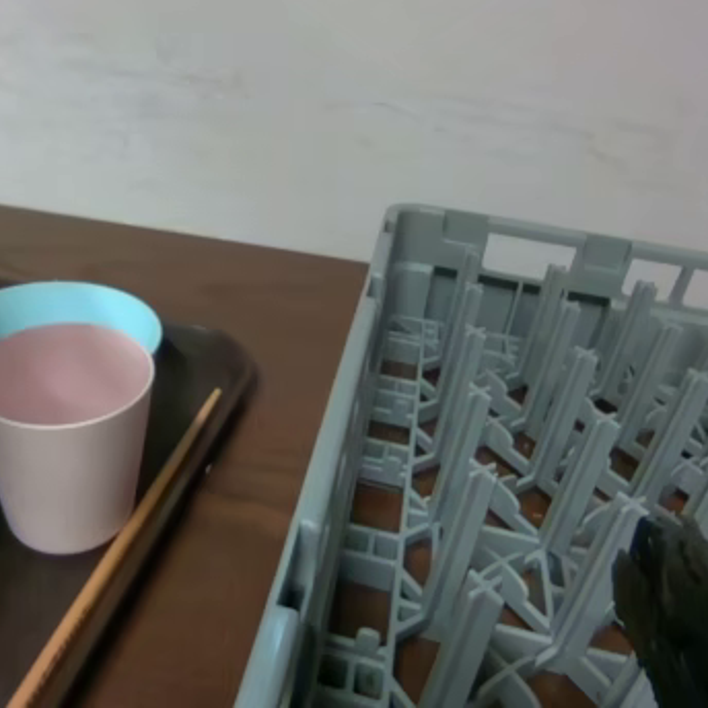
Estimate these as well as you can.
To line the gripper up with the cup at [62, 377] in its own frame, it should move 10.2 centimeters left and 7.3 centimeters down.
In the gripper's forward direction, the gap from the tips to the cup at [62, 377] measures 19.7 centimeters.
